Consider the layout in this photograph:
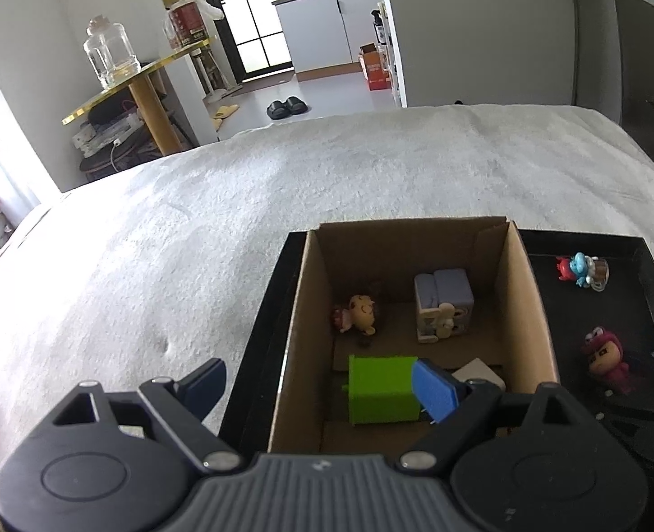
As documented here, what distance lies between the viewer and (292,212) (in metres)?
0.46

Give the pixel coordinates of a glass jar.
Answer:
(111, 63)

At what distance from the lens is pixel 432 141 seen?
0.53m

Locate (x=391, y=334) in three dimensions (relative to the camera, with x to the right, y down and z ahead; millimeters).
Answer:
(55, 58, 277)

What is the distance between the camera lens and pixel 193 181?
2.039 ft

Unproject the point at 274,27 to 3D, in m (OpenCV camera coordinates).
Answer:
(-0.475, -2.263, 2.562)

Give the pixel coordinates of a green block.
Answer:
[380, 395]

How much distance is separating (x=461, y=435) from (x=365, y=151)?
0.53 meters

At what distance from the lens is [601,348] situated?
20.2 centimetres

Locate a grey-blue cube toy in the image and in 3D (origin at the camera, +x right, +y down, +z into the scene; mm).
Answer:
(444, 297), at (89, 23, 242)

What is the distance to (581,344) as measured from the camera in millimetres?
232

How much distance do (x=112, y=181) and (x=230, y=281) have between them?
695 millimetres

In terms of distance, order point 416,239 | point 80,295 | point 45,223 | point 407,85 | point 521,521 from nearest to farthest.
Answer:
1. point 521,521
2. point 416,239
3. point 80,295
4. point 45,223
5. point 407,85

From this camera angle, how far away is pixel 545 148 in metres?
0.45

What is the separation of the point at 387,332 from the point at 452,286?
0.07 m

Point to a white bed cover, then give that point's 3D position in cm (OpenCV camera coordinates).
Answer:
(189, 252), at (-19.8, -2.1, 45.3)

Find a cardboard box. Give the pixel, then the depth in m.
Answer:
(529,297), 0.184 m

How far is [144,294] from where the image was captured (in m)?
0.41

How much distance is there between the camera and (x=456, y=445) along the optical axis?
6.3cm

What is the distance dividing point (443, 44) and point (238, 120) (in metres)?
1.51

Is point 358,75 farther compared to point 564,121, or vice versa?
point 358,75

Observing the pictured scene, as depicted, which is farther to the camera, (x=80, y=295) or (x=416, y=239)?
(x=80, y=295)
